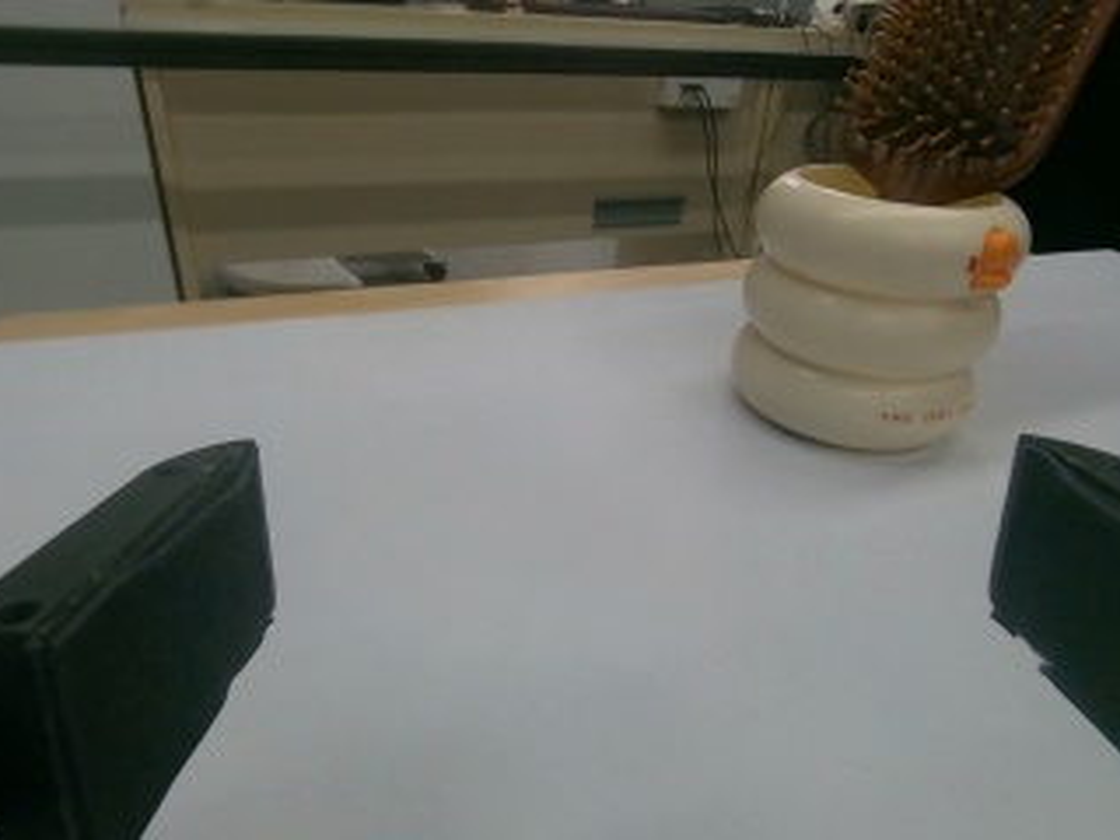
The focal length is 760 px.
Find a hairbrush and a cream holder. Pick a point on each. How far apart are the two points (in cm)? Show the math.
Hairbrush: at (964, 82), depth ≈ 28.6 cm
Cream holder: at (876, 274), depth ≈ 27.3 cm
Offset across the image ≈ 8.5 cm
Depth offset = 28.6 − 27.3 = 1.3 cm
Distance = √(offset across the image² + depth offset²) = √(8.5² + 1.3²) = 8.6 cm
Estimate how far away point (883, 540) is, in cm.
26.0
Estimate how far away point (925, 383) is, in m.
0.29
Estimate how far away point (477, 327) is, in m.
0.41
